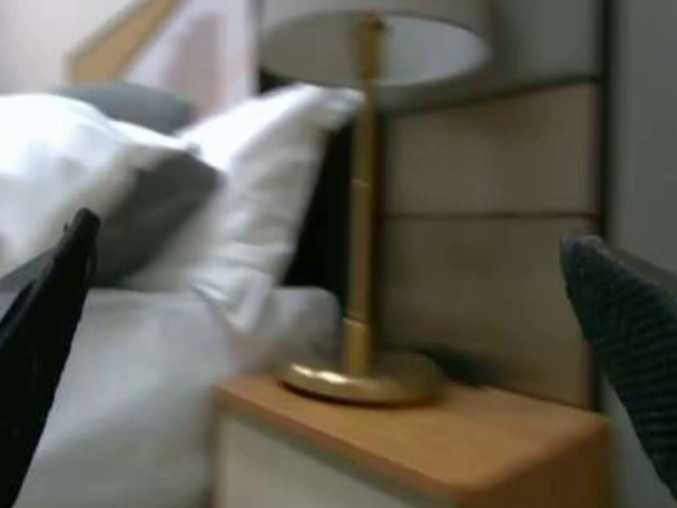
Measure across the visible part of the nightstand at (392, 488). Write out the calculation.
Physical size ≈ 49.9 cm
Endpoints: (214, 486), (610, 492)
Size in pixels = √((610 − 214)² + (492 − 486)²) = 396 px
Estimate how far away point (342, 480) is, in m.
0.565
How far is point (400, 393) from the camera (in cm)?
66.3
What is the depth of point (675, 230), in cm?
61.7
